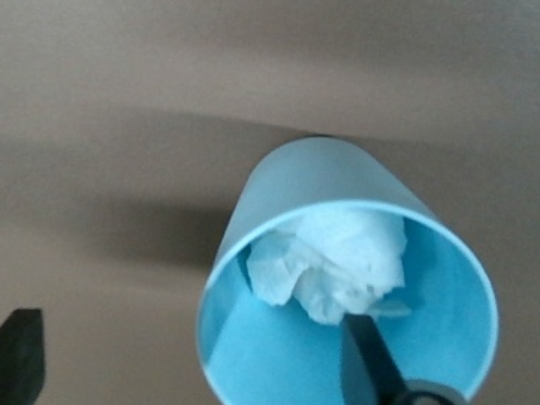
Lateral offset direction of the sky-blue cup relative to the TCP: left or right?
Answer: right
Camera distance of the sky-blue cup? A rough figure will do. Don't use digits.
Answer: seventeen centimetres
